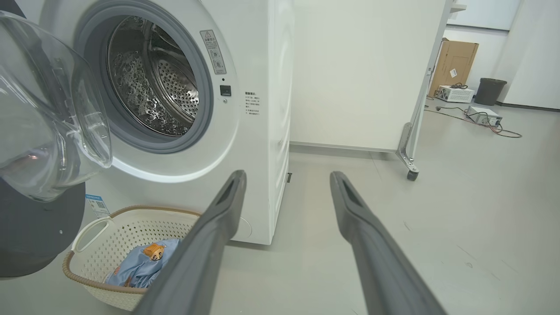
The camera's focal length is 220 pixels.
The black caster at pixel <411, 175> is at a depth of 0.974 m.
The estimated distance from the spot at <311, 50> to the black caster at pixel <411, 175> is 0.710 m.
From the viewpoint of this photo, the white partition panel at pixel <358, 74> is 0.933 m away.
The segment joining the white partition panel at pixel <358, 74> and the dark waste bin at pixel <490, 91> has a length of 2.343 m.
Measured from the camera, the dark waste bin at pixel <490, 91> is 2.209 m away.
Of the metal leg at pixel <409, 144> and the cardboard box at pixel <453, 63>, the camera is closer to the metal leg.
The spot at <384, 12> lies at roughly 0.809 m from the camera.
